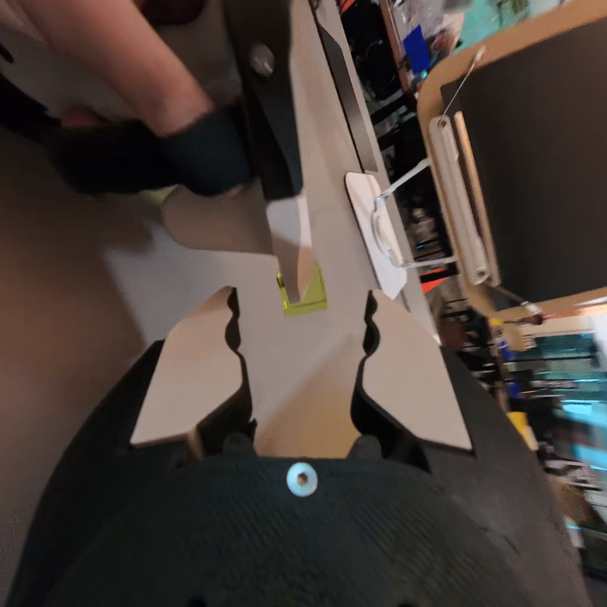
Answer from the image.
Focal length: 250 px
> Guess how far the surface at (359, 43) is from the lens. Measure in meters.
1.53 meters
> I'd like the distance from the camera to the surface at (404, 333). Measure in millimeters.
96 millimeters
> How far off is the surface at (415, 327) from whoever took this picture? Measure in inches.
4 inches
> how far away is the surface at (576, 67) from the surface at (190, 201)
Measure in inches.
18 inches
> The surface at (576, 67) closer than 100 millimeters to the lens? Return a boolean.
false
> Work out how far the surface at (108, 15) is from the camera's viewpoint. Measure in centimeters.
6 centimeters
